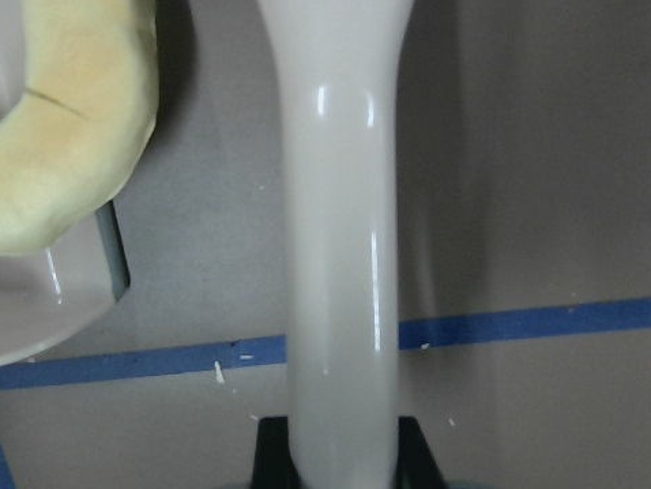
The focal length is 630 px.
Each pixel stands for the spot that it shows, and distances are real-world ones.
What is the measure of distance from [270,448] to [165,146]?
0.309 feet

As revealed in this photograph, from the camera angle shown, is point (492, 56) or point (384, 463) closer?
point (384, 463)

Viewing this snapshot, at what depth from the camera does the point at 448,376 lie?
0.668ft

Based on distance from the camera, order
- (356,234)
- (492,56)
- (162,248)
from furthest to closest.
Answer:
(162,248) > (492,56) > (356,234)

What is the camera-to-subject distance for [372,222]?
124 mm

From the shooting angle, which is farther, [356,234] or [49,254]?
[49,254]

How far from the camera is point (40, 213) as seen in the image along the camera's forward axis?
0.160 m

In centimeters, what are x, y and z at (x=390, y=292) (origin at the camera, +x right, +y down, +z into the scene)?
(1.3, 0.9, 12.8)

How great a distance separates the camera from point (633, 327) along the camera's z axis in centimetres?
19.5

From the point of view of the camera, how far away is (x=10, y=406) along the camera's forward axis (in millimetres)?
218

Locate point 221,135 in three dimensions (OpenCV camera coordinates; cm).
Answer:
(-3.1, -3.2, 18.4)

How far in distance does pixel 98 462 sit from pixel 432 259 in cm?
13.9

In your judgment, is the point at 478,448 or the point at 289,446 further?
the point at 478,448

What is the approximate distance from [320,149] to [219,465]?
0.142m

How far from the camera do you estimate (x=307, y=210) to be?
12.4cm

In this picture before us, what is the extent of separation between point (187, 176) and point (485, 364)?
4.29 inches

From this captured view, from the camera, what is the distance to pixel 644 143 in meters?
0.177

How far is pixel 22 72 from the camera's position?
0.178 meters

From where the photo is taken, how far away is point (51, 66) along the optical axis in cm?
15.4

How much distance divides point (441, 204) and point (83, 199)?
10.0 cm

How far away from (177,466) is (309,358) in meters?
0.120

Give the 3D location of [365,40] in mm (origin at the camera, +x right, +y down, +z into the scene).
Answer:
(8, -38, 118)

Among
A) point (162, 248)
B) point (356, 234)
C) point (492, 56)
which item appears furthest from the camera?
point (162, 248)
